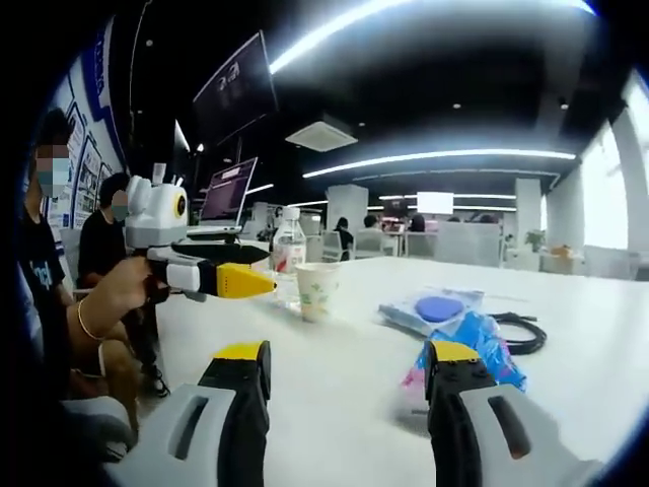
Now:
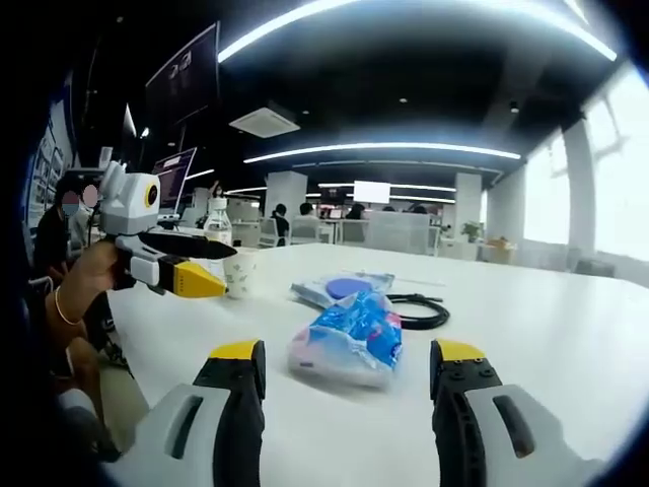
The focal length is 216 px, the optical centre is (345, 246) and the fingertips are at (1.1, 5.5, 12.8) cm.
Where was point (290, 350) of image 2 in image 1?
[398, 394]
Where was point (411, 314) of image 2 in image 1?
[511, 336]
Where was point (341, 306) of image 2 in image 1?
[443, 333]
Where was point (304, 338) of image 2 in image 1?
[415, 379]
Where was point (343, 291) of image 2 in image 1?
[438, 313]
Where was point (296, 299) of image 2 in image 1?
[384, 323]
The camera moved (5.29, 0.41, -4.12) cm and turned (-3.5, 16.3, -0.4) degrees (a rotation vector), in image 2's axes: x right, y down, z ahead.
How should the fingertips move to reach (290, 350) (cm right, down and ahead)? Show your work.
Same point in image 1: (398, 394)
Lens distortion: too large to triangulate
Depth ≈ 17.4 cm
Right of the camera ≈ -5.0 cm
Down from the camera ≈ 9.4 cm
From the fingertips = (right, down, depth) - fingertips = (-5.0, 9.4, 17.4) - (1.1, 5.5, 12.8) = (-6.1, 3.9, 4.6) cm
Would closing now pinch that exact spot? no
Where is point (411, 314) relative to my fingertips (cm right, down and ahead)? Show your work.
Same point in image 1: (511, 336)
Lens distortion: too large to triangulate
Depth ≈ 33.5 cm
Right of the camera ≈ 10.9 cm
Down from the camera ≈ 11.2 cm
From the fingertips = (right, down, depth) - fingertips = (10.9, 11.2, 33.5) - (1.1, 5.5, 12.8) = (9.8, 5.7, 20.7) cm
Would closing now pinch that exact spot? no
